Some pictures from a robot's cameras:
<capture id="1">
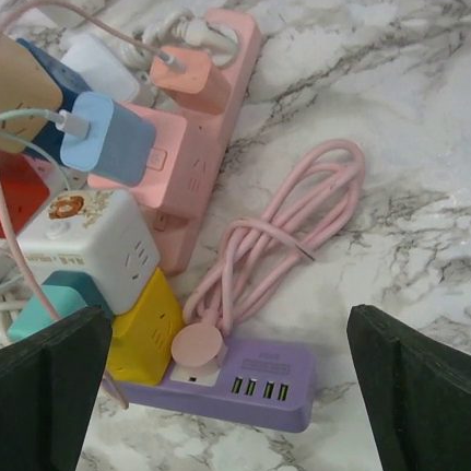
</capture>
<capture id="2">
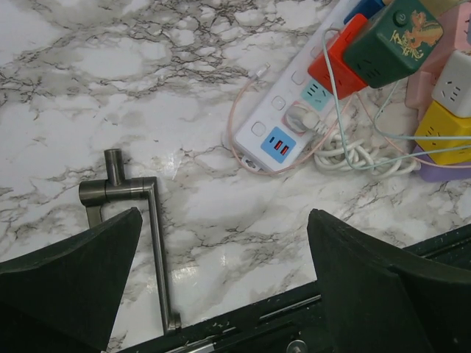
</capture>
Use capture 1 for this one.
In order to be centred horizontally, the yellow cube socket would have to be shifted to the right.
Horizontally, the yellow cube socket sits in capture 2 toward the right.
